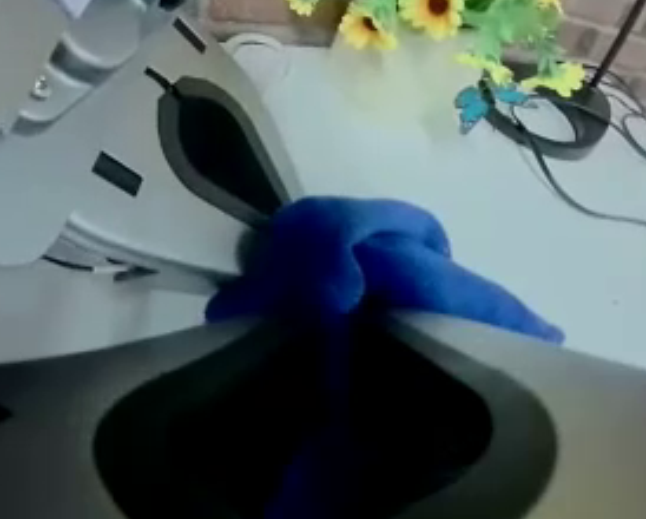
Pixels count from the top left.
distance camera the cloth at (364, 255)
11.5 centimetres
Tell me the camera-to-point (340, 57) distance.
23.7 centimetres
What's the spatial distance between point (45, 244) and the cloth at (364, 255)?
8.5 centimetres
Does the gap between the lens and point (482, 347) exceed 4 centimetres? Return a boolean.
true
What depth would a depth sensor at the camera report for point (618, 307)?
19.4 centimetres
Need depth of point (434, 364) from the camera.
8.2 centimetres
